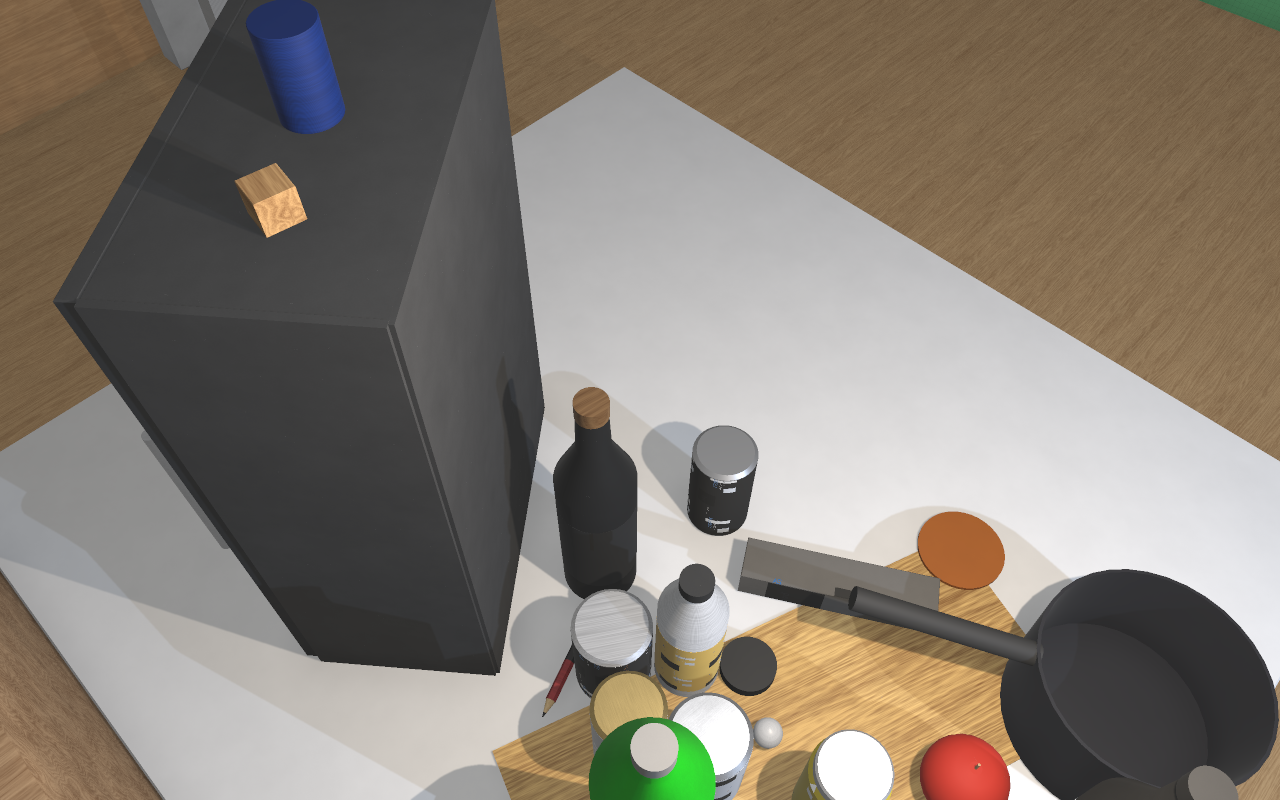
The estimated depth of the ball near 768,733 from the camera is 0.895 m.
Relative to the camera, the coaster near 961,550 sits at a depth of 1.032 m.
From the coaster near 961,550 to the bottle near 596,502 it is 0.429 m.
